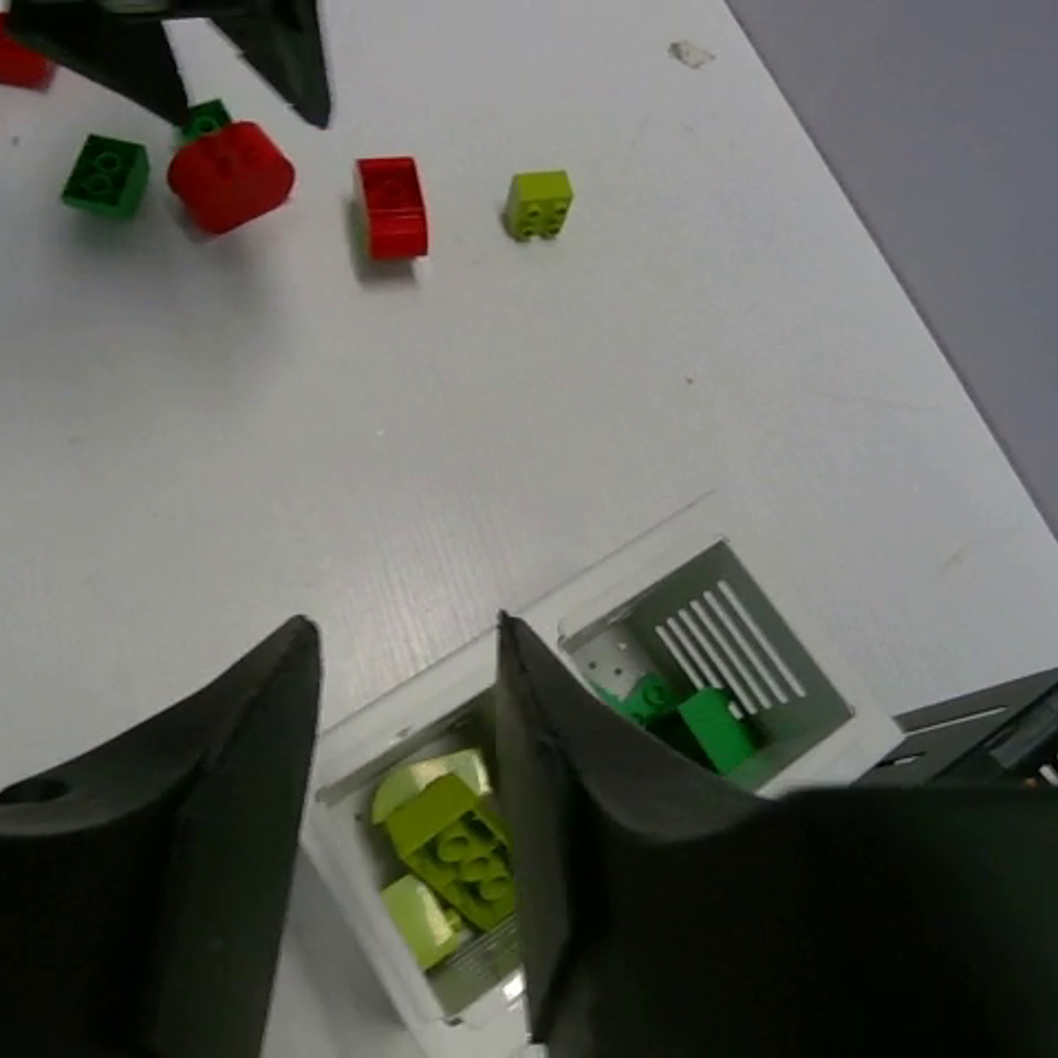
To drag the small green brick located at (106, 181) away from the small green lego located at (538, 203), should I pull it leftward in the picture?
yes
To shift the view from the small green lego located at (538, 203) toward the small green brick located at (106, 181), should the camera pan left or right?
left
